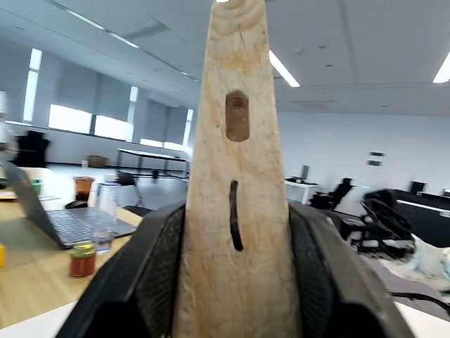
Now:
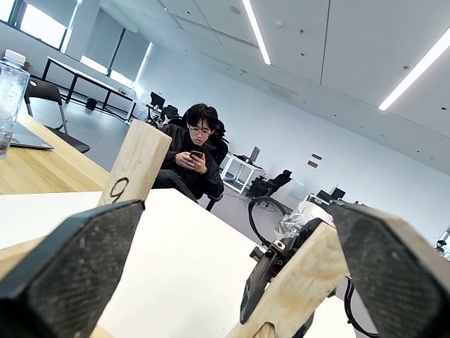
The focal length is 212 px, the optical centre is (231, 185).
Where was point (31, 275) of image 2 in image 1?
on the gripper
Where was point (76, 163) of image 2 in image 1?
hidden
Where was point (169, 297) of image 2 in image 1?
out of view
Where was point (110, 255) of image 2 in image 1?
on the gripper
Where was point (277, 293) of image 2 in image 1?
out of view
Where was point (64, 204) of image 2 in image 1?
hidden
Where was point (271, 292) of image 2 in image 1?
out of view
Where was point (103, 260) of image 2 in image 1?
on the gripper
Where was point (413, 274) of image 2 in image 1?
on the gripper
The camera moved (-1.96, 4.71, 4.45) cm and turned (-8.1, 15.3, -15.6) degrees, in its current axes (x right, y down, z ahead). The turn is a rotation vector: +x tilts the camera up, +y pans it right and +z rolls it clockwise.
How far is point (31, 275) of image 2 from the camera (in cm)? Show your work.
Same point in image 1: it moves with the camera, so can't triangulate
Estimated depth ≈ 4.4 cm
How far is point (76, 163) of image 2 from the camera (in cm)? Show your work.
Same point in image 1: hidden, so can't triangulate
Estimated depth ≈ 58.8 cm
